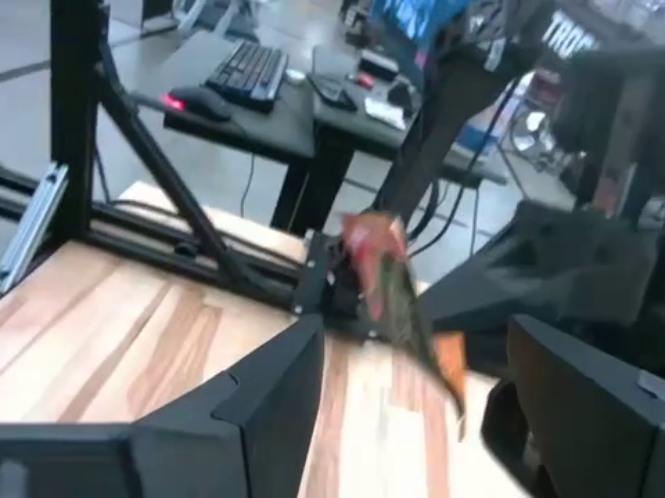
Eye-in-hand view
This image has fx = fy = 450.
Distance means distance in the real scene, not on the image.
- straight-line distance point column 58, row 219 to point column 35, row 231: 5.4 cm
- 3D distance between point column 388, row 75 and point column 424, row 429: 98.2 cm
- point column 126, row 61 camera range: 317.6 cm
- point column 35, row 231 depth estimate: 53.6 cm
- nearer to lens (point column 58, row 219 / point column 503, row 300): point column 503, row 300
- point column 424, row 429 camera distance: 54.5 cm
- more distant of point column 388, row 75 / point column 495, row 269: point column 388, row 75
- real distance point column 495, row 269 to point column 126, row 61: 358.3 cm
